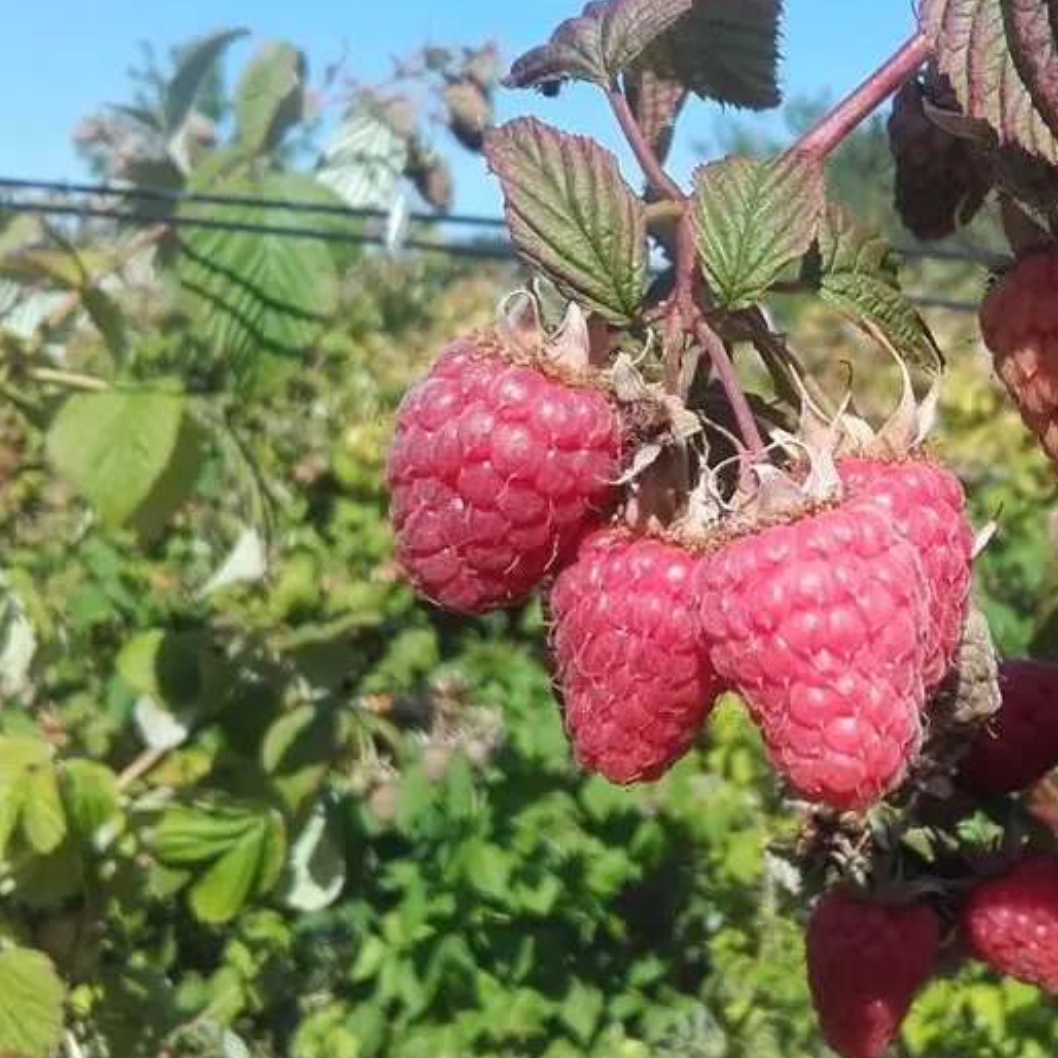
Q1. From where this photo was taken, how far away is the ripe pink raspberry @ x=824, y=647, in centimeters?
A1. roughly 18.0 cm

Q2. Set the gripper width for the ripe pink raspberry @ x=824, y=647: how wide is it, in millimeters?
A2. roughly 22 mm

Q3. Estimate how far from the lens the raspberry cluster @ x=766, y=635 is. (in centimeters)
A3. roughly 18.2 cm

